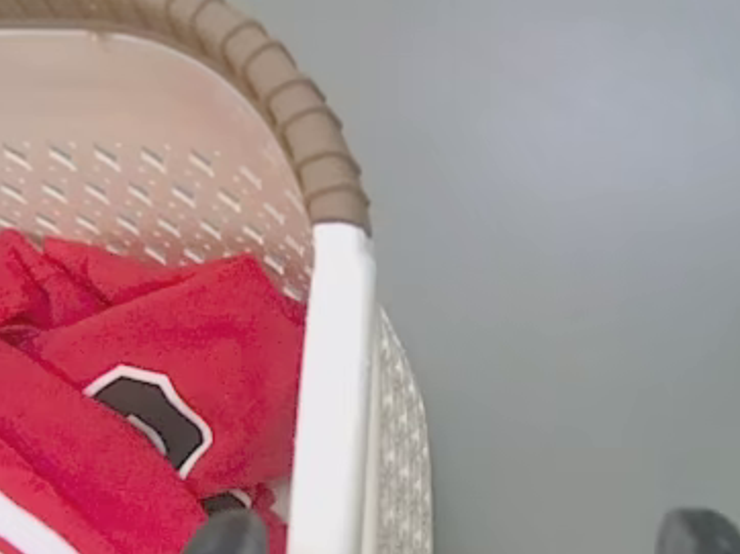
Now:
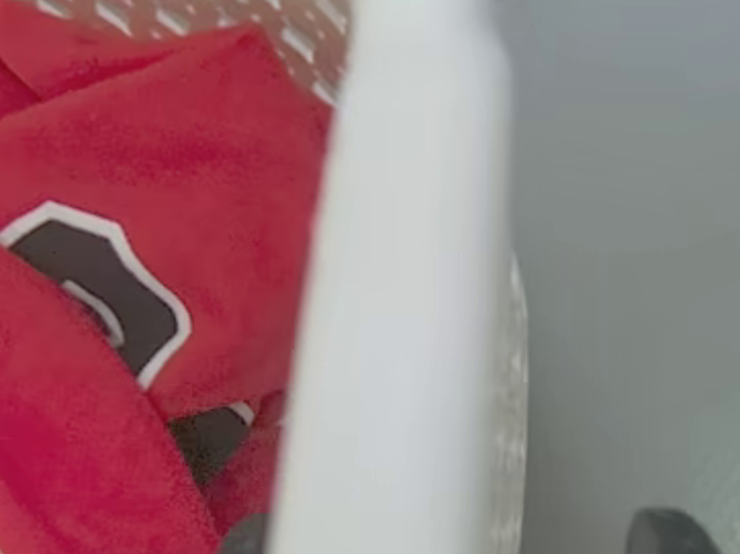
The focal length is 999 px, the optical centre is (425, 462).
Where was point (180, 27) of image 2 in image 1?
[199, 258]
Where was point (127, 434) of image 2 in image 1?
[174, 505]
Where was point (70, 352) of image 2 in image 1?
[135, 457]
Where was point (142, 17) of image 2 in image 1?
[174, 253]
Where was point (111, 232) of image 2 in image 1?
[161, 381]
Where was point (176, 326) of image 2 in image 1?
[203, 437]
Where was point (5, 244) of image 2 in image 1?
[90, 394]
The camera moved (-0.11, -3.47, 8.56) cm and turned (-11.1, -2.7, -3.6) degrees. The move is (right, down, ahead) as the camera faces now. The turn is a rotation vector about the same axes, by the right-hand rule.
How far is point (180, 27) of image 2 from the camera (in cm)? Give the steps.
Same point in image 1: (199, 258)
Lens distortion: small
With the camera's turn undone = (199, 258) rotated by (11.1, 2.7, 3.6) degrees = (256, 35)
Parallax in x = 256 - 180 = 76 px
Pixels from centre = 256 - 425 = -169 px
Depth = (focal length * move right - pixels from centre * move ahead) / parallax = (999 * (-0.11) - (-169) * 8.56) / 76 = (-109.89 - (-1446.64)) / 76 = 1336.75 / 76 = 17.6 cm
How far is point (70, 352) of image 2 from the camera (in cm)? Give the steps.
Same point in image 1: (135, 457)
Lens distortion: small
With the camera's turn undone = (135, 457) rotated by (11.1, 2.7, 3.6) degrees = (187, 245)
Parallax in x = 187 - 70 = 117 px
Pixels from centre = 187 - 425 = -238 px
Depth = (focal length * move right - pixels from centre * move ahead) / parallax = (999 * (-0.11) - (-238) * 8.56) / 117 = (-109.89 - (-2037.28)) / 117 = 1927.39 / 117 = 16.5 cm
